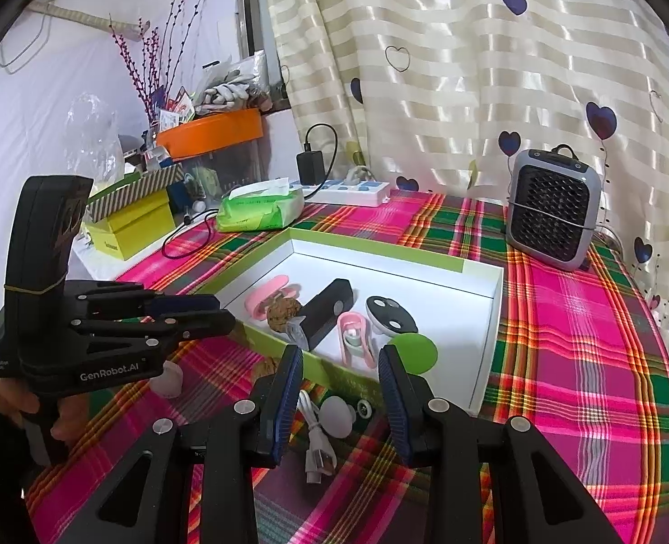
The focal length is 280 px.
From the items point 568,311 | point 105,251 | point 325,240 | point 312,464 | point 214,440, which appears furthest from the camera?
point 105,251

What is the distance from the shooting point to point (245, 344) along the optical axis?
216 millimetres

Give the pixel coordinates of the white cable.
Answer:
(315, 425)

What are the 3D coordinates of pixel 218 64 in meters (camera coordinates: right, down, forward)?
(-0.256, -0.461, 0.447)

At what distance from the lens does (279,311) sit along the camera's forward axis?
0.708 ft

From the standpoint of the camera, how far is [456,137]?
418 millimetres

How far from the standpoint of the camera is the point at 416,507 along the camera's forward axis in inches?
4.04

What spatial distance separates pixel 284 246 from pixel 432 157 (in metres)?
0.332

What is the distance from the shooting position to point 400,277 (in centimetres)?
27.6

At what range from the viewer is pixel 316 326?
207mm

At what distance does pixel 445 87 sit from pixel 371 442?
51.5 cm

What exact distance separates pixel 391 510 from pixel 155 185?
60.0 cm

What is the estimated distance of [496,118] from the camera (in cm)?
34.5

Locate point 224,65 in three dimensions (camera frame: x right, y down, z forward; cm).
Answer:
(-25.1, -47.4, 46.8)

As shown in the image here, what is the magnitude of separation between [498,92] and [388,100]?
0.651 feet

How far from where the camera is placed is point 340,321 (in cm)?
20.9

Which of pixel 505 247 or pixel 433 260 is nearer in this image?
pixel 433 260

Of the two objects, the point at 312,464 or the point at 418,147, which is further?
the point at 418,147
